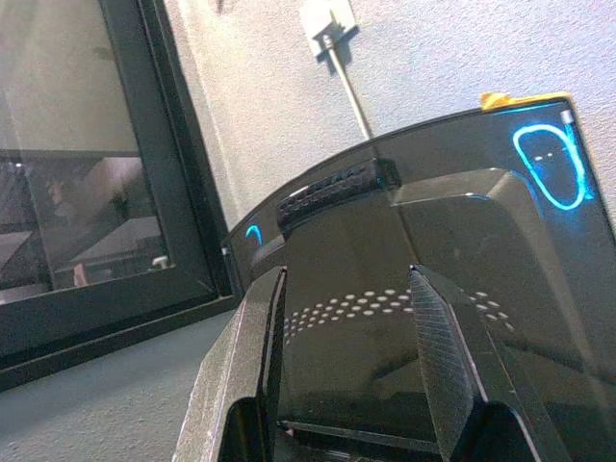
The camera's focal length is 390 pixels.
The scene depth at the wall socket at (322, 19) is 608 mm.
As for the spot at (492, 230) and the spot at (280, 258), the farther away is the spot at (280, 258).
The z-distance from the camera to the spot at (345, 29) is 584 mm.
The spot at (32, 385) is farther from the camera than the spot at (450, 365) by 458 mm.
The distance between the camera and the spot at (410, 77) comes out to 527 mm.
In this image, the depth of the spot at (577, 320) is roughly 276 mm.
